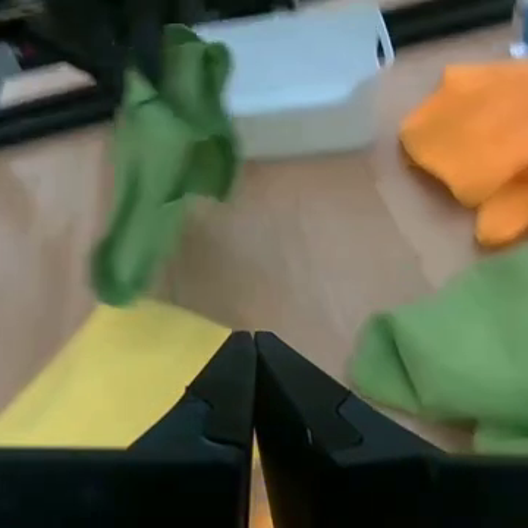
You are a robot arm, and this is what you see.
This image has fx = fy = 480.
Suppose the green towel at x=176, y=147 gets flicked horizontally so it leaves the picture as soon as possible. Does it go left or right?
left
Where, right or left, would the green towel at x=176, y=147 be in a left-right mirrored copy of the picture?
right
